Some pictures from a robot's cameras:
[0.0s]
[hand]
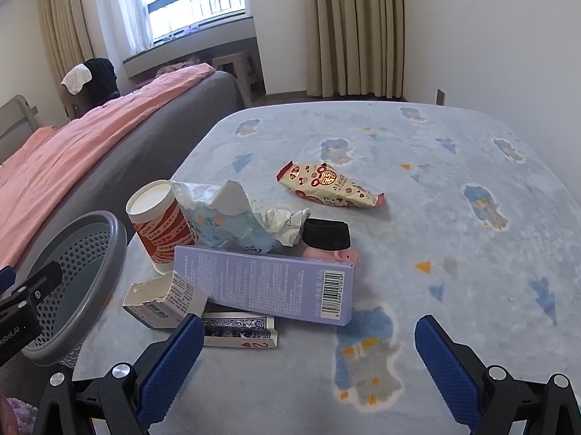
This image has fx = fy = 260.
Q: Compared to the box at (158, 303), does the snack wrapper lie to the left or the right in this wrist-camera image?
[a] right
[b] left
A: a
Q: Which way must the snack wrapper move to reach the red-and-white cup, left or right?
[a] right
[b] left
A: b
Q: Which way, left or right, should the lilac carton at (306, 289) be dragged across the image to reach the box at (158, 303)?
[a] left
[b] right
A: a
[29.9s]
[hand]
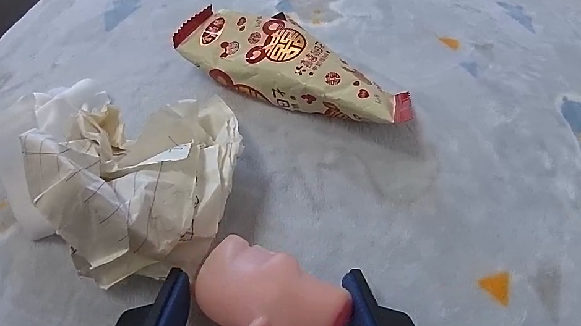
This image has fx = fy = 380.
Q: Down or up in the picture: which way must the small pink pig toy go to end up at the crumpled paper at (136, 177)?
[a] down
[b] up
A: b
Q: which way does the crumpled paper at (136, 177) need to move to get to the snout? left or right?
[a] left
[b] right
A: b
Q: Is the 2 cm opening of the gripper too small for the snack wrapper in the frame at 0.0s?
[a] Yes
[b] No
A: a
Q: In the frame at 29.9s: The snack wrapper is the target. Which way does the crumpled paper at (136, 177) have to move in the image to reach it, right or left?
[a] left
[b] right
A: b
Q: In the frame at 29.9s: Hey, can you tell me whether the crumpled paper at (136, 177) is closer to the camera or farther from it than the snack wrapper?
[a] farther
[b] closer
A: b
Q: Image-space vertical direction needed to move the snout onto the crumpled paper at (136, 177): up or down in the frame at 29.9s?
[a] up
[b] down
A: a
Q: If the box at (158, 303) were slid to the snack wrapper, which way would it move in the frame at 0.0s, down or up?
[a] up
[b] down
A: a
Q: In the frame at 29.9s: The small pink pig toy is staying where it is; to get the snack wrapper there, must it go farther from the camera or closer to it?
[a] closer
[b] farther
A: a
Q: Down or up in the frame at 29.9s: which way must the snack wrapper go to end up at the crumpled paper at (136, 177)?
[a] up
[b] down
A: b
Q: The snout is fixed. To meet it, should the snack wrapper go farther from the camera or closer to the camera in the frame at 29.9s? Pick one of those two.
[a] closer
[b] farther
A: a
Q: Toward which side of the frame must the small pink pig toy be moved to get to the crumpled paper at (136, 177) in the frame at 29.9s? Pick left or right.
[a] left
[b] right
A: a
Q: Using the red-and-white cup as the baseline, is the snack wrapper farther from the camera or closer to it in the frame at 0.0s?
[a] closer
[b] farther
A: b
